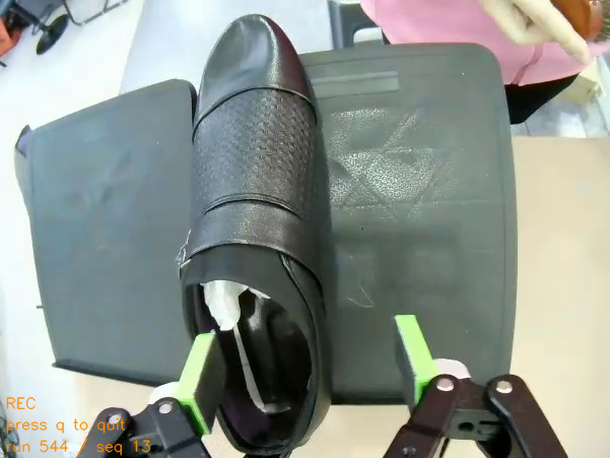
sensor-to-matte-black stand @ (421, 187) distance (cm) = 23
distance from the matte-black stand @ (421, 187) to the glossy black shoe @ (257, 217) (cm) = 12
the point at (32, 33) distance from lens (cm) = 209
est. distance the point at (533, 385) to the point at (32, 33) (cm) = 349
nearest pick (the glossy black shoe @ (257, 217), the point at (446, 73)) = glossy black shoe @ (257, 217)
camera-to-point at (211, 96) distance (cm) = 22
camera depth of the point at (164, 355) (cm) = 29
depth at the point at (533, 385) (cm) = 27
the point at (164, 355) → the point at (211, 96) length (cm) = 21
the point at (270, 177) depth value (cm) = 18
